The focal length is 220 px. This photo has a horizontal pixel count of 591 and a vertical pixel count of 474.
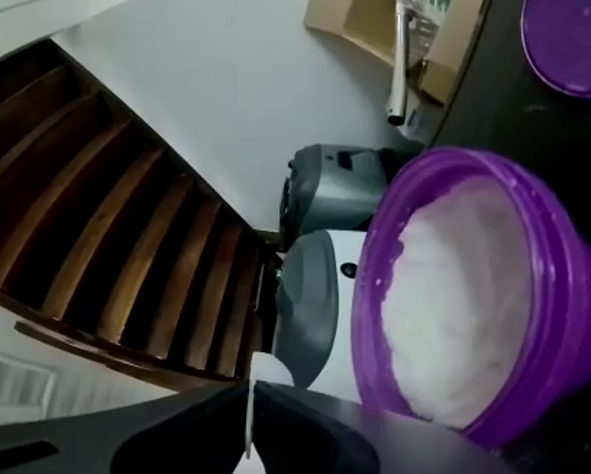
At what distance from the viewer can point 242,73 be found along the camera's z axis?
1.01m

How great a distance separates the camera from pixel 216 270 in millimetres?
1461

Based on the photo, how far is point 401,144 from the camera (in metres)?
1.24

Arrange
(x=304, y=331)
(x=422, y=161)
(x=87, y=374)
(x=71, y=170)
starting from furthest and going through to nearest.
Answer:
(x=87, y=374), (x=71, y=170), (x=304, y=331), (x=422, y=161)

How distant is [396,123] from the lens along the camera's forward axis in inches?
17.59

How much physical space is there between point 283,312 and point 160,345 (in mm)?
870

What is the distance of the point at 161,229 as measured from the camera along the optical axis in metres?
1.09

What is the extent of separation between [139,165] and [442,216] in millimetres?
1432

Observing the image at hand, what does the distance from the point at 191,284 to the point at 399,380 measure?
125.2 centimetres

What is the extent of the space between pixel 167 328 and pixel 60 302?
55.3cm

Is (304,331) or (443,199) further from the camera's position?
(304,331)

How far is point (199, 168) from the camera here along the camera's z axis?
140.5 centimetres

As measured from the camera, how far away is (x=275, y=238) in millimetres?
1976

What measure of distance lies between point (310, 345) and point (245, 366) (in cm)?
133.7

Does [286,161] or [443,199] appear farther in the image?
[286,161]

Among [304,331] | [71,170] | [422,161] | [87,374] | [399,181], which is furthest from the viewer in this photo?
[87,374]

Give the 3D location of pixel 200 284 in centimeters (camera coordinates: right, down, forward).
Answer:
(-62.4, 30.7, 132.1)

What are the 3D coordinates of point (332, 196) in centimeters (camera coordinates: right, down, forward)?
(15.5, -17.0, 92.8)

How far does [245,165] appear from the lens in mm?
1422

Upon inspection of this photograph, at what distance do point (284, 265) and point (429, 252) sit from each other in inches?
15.72

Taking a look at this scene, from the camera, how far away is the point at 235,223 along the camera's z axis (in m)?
1.74

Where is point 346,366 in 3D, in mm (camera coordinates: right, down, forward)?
(110, 250, 387)

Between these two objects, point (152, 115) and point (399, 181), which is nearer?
point (399, 181)
